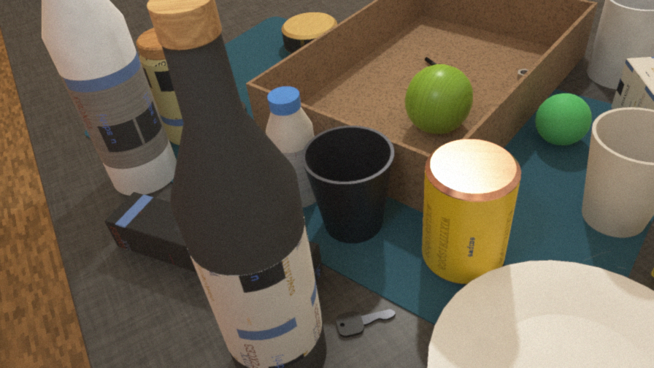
The bottle located at (237,202) and the cup located at (349,162) sit about 25.9 centimetres from each other.
The ball located at (563,119) and the can located at (468,209) sit about 22.6 centimetres from each other.
Pixel (398,77) and pixel (430,59) sit about 5.5 centimetres from each other.
Pixel (217,137) and pixel (9,198) sit about 204.5 centimetres from each other.
